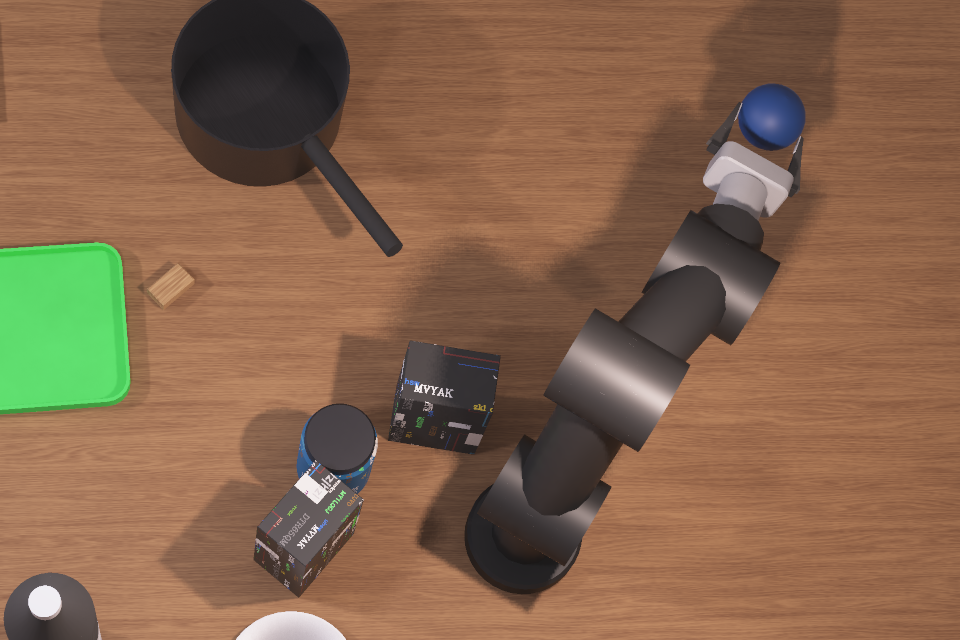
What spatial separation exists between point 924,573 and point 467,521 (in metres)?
0.527

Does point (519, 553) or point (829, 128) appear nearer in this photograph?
point (519, 553)

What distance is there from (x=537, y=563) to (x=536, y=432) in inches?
6.40

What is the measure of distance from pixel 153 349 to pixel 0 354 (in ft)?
0.553

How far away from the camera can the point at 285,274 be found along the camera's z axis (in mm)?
2593

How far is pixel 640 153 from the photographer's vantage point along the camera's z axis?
8.834ft

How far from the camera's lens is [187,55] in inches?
102.96

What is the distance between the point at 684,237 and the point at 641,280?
380 millimetres

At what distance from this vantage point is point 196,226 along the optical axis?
8.523 feet

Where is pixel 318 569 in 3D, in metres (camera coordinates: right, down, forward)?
(-0.174, 0.269, 2.447)

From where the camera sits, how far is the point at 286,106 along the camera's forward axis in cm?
265.3

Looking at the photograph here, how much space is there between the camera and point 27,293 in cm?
254.6

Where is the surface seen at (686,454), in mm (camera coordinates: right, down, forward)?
(235, 153, 2582)

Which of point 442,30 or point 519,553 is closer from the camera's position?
point 519,553

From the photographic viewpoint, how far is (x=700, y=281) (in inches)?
88.25

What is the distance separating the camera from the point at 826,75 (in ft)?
9.036
